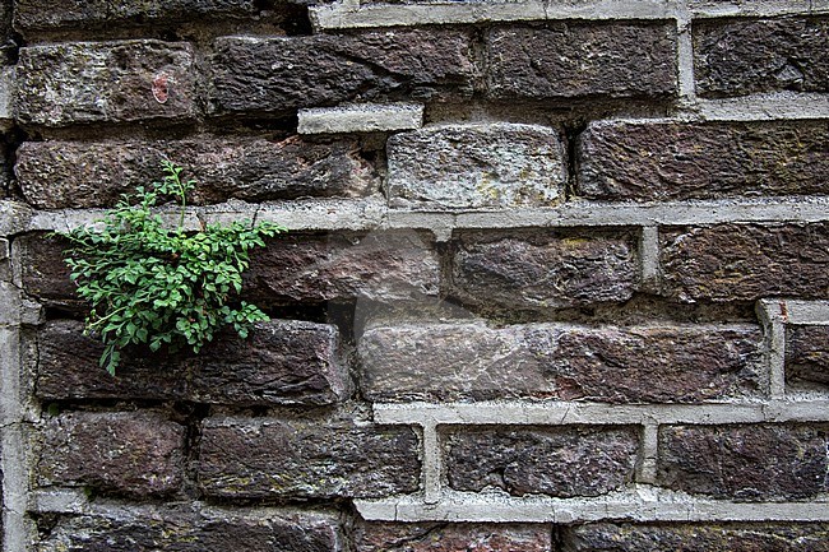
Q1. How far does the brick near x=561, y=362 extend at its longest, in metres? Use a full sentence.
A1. The actual length of the brick near x=561, y=362 is close to 0.222 metres.

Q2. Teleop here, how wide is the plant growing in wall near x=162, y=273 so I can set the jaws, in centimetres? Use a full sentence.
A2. The plant growing in wall near x=162, y=273 has a width of 11.8 centimetres.

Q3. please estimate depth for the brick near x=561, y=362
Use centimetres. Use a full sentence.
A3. Seen from the camera, the brick near x=561, y=362 lies at a depth of 42.0 centimetres.

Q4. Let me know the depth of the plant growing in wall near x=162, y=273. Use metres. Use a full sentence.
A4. The plant growing in wall near x=162, y=273 appears at a camera distance of 0.398 metres.

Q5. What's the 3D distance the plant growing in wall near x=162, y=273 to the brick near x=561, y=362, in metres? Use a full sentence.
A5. The vector from the plant growing in wall near x=162, y=273 to the brick near x=561, y=362 has a length of 0.222 metres.

